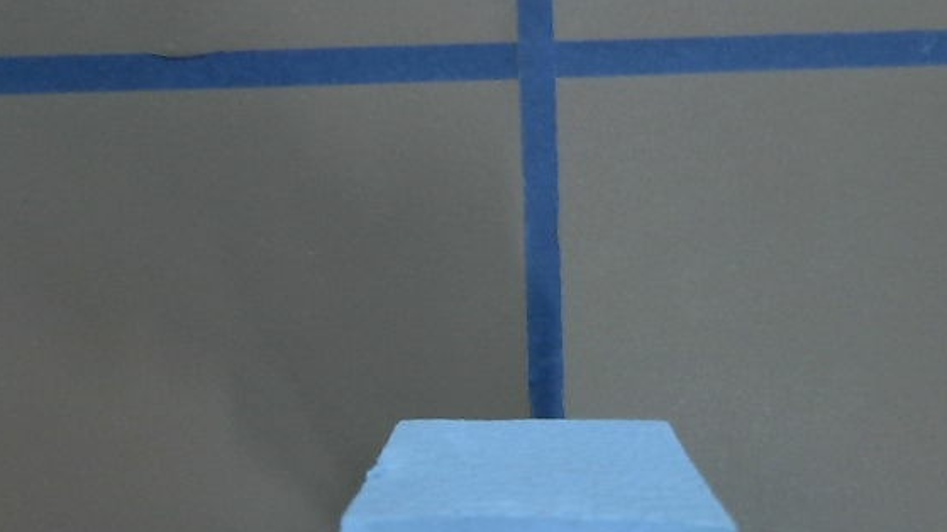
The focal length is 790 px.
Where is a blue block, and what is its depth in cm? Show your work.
Position in the image: (517, 519)
Opposite edges: (343, 520), (731, 520)
Span in pixels = 731 - 343 = 388 px
Real span ≈ 5.9 cm
Distance = focal length × real span / span in pixels = 790 × 5.9 / 388 = 12.0 cm
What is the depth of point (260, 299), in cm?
19.3
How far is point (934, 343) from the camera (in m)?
0.201
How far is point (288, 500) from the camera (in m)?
0.196
